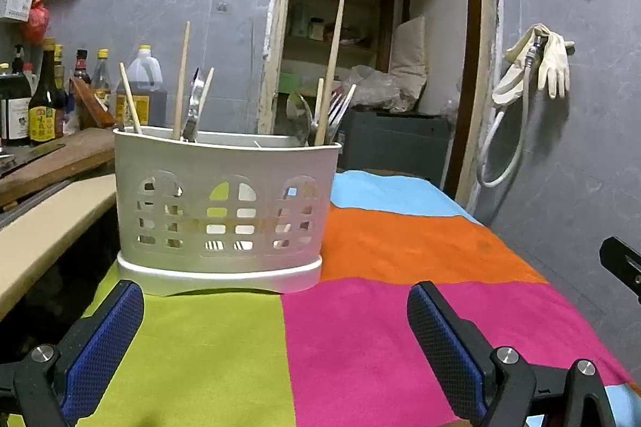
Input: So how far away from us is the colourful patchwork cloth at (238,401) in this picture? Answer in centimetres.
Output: 15.6 centimetres
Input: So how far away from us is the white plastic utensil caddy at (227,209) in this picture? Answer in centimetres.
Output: 24.2 centimetres
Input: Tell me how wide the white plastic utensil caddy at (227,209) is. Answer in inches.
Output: 6.8 inches
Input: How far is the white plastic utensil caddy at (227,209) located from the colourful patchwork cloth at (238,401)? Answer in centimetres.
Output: 13.5 centimetres
